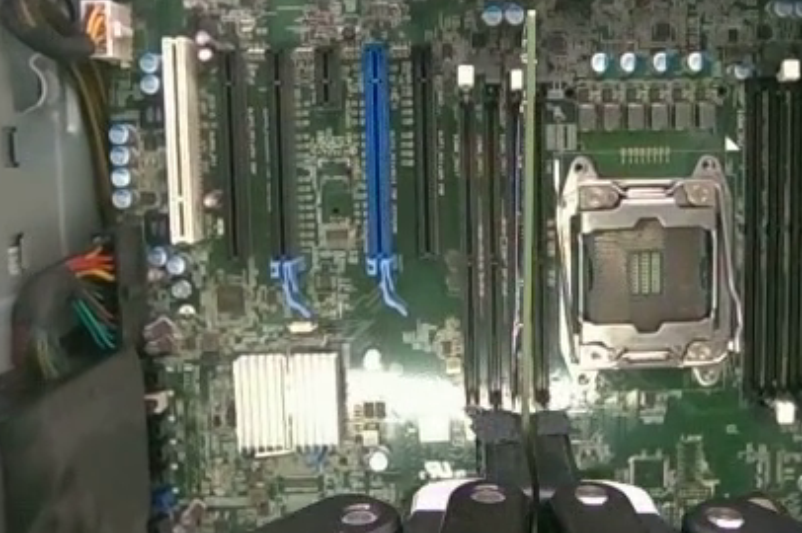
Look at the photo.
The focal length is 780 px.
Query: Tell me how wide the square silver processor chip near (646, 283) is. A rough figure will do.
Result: 3 inches
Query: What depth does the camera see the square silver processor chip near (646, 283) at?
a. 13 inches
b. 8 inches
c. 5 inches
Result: a
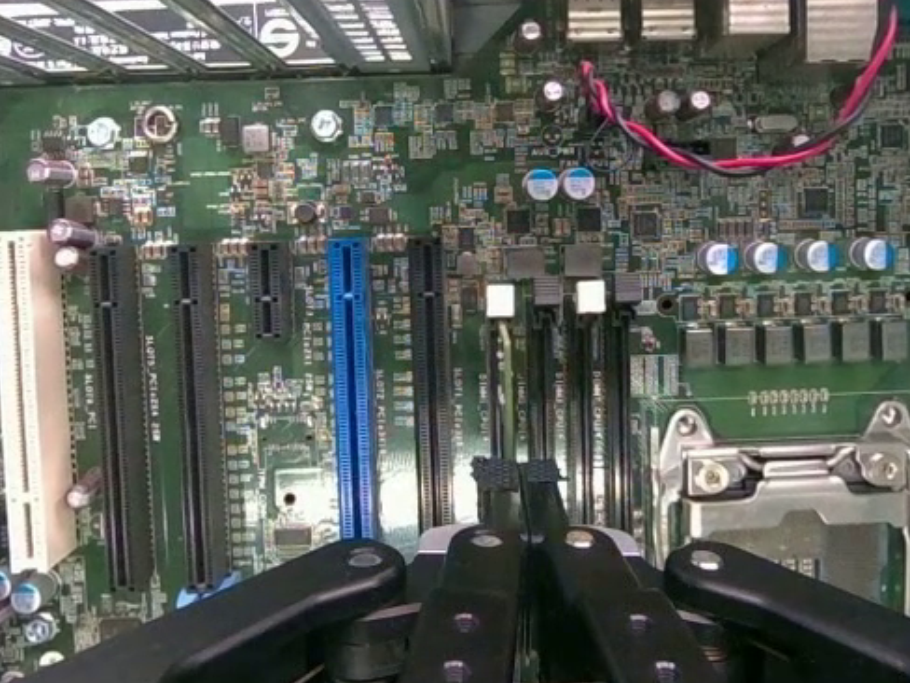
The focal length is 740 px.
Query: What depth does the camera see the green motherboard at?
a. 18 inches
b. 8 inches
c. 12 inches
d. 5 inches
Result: b
